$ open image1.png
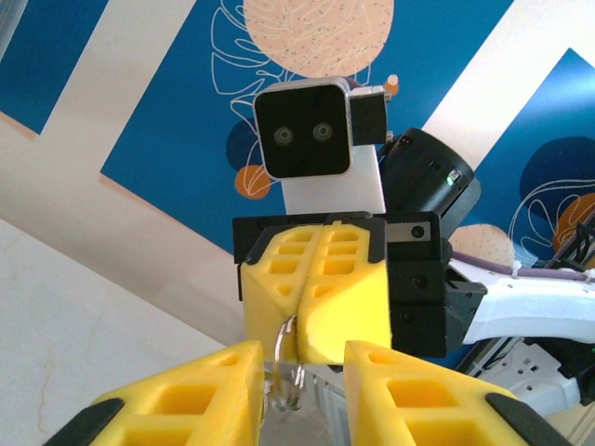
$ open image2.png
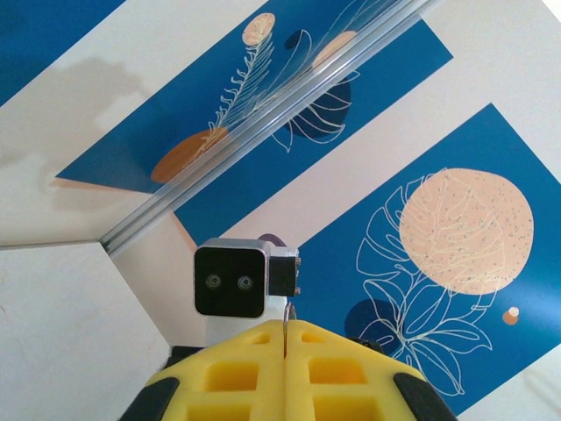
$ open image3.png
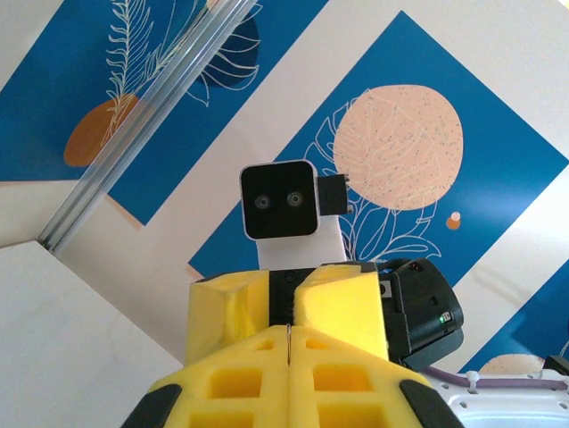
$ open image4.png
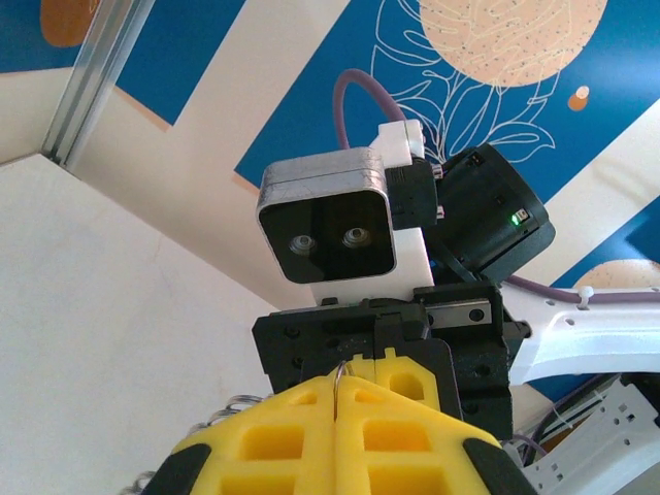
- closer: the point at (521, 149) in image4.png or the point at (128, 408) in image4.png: The point at (128, 408) in image4.png
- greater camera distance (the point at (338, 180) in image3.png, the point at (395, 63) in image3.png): The point at (395, 63) in image3.png
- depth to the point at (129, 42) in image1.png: 58.0 centimeters
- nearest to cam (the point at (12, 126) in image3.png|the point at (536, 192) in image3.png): The point at (12, 126) in image3.png
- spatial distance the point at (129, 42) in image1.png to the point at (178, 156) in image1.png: 19.3 centimeters
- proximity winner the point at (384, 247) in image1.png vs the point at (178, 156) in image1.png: The point at (384, 247) in image1.png
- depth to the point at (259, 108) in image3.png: 65.7 centimeters
